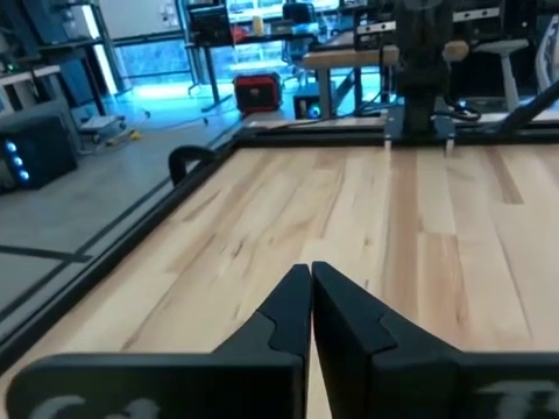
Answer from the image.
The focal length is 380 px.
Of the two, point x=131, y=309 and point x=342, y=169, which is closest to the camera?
Point x=131, y=309
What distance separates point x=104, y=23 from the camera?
193.6 in
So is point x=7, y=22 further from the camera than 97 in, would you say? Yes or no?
Yes
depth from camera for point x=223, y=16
162.0 in
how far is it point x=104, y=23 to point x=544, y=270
227.9 in
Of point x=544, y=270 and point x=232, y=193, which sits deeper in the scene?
Point x=232, y=193
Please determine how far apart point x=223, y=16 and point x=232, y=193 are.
161.2 in
